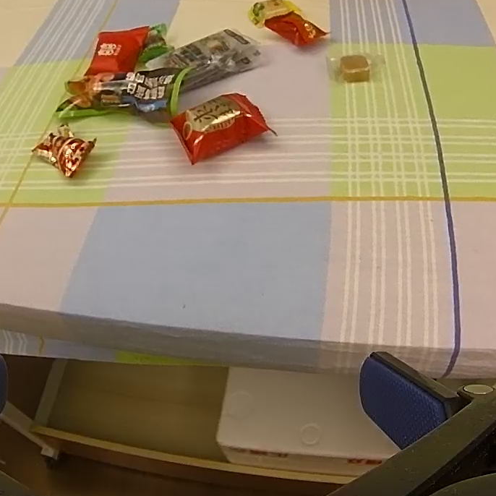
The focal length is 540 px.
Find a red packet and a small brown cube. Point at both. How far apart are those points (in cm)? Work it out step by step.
Red packet: at (218, 126), depth: about 34.6 cm
Small brown cube: at (353, 68), depth: about 38.6 cm
Difference across the image: about 12.0 cm
Depth difference = 38.6 - 34.6 = 4.0 cm
Straight-line distance = sqrt(difference across the image^2 + depth difference^2) = sqrt(12.0^2 + 4.0^2) = 12.6 cm
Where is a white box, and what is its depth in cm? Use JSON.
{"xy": [294, 432], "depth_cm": 68.8}
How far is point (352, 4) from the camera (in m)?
0.462
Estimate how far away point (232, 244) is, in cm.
31.8
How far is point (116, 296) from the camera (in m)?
0.310
